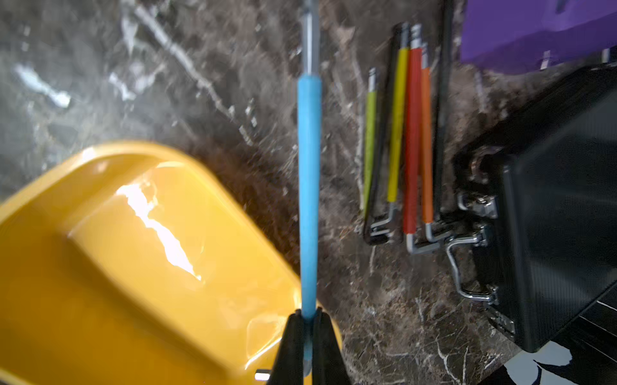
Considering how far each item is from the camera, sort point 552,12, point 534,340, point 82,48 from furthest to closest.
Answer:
point 534,340 → point 552,12 → point 82,48

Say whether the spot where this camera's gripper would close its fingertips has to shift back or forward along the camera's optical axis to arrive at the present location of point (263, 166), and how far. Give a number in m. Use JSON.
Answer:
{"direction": "forward", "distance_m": 0.105}

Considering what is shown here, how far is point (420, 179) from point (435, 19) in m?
0.149

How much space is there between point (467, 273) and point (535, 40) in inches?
10.57

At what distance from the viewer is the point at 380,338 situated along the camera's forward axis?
0.989 feet

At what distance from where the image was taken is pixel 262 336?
0.787 ft

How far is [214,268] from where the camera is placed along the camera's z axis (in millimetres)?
206

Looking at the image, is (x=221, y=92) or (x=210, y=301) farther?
(x=210, y=301)

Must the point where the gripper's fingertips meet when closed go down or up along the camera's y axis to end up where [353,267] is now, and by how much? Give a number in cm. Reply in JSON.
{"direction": "down", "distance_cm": 2.9}

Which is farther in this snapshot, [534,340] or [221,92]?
[534,340]

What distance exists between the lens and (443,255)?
295 mm

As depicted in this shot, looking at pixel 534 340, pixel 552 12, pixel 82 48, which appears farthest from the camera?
pixel 534 340

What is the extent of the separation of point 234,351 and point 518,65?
416 millimetres

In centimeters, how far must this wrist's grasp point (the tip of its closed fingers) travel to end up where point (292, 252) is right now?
13.6

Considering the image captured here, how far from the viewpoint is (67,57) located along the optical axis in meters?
0.147

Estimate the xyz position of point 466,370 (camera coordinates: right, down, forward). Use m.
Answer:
(0.286, 0.290, 0.384)

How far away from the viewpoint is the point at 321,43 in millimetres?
187

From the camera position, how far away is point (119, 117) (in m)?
0.162

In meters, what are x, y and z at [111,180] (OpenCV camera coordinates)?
(-0.142, -0.011, 0.158)

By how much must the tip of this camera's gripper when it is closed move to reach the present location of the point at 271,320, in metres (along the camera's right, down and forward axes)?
(-0.038, 0.077, 0.142)

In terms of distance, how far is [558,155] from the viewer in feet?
0.694

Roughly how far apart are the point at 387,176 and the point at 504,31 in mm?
153

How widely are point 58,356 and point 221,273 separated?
4.47 inches

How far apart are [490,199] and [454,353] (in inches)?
11.18

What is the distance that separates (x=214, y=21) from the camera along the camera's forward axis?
0.164 metres

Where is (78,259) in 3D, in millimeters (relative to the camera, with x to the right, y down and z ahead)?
(-184, 48, 175)

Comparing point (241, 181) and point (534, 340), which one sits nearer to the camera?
point (241, 181)
